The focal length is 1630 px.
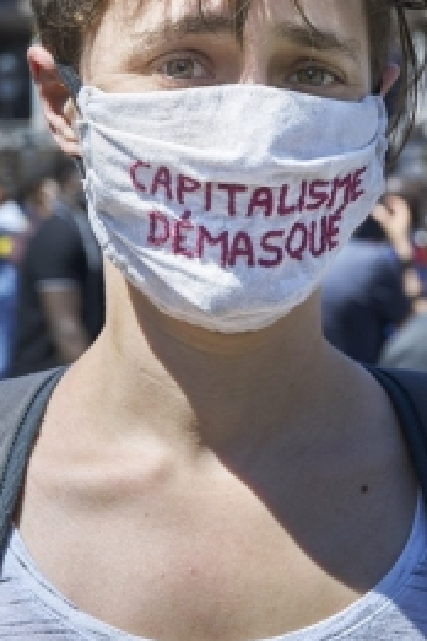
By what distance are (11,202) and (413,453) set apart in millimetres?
10878

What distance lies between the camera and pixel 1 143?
35692mm

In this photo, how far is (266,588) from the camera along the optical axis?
1.41 meters

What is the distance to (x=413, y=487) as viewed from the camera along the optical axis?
1.47 metres

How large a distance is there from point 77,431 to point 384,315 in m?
3.65

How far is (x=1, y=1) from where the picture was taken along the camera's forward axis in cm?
3704

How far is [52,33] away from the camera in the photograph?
1.52m

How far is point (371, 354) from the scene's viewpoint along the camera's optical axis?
5.03 meters

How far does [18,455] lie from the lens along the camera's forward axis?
145cm

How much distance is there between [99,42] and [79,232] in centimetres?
379

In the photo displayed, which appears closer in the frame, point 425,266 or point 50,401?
point 50,401

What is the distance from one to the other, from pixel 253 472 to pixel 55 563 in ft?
0.63

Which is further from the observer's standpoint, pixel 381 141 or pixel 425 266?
pixel 425 266

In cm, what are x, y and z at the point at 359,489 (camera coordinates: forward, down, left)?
(146, 15, -13)

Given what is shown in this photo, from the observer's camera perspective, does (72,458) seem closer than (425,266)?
Yes

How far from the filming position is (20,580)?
1.40 m

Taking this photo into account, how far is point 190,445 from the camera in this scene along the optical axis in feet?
4.80

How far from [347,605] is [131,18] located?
0.54 metres

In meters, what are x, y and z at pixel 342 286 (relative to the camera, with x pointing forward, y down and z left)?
(4.99, -0.11, -0.40)

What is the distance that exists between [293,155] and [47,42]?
28 cm

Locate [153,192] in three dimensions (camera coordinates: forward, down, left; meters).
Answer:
(1.44, -0.11, 0.05)
